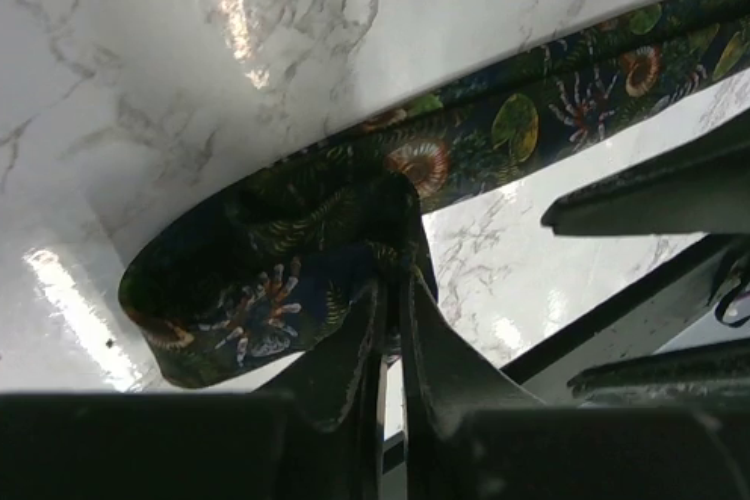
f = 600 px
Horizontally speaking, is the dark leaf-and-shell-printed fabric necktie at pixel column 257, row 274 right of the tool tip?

No

